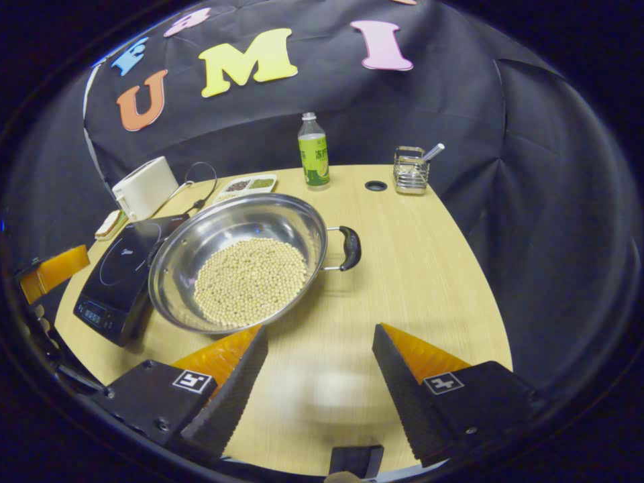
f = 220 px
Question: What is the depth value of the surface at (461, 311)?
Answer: About 22.5 cm.

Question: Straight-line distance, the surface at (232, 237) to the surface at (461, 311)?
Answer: About 39.3 cm.

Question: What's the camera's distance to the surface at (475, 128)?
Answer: About 51.6 cm.

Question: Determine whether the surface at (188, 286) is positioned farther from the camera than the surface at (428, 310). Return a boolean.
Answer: True

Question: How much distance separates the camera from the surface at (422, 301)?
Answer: About 25.0 cm.

